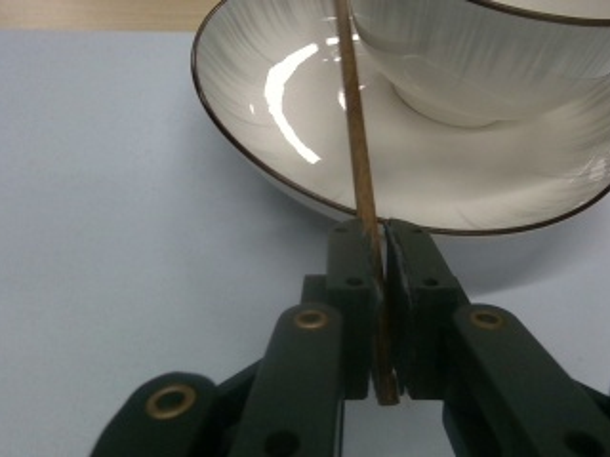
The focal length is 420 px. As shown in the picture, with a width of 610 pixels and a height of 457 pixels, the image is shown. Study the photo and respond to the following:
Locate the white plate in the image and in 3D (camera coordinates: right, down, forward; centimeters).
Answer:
[246, 105], at (-2.4, -5.2, 17.6)

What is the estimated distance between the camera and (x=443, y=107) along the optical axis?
0.533 ft

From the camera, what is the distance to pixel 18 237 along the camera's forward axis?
0.486 feet

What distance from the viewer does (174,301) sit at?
0.448 feet

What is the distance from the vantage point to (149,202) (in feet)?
0.524

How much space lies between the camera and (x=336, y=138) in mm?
175

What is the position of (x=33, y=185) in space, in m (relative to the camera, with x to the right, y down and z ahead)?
(-0.101, -0.016, 0.162)

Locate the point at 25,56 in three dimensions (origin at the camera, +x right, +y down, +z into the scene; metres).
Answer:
(-0.133, -0.082, 0.207)

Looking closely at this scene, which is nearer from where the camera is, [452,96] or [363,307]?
[363,307]

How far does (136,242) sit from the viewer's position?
0.489 feet

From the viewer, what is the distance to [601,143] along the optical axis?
15.7cm

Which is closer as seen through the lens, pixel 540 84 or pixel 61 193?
pixel 540 84

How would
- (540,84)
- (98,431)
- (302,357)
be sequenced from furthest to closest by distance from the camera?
(540,84)
(98,431)
(302,357)

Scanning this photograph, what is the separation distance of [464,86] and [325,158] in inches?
2.32

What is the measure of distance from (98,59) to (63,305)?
13.2 cm

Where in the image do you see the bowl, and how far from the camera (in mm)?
[504, 58], 127 mm

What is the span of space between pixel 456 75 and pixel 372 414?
0.114 meters

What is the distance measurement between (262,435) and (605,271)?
0.158 m

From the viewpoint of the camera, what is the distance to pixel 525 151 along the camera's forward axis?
17.5 cm
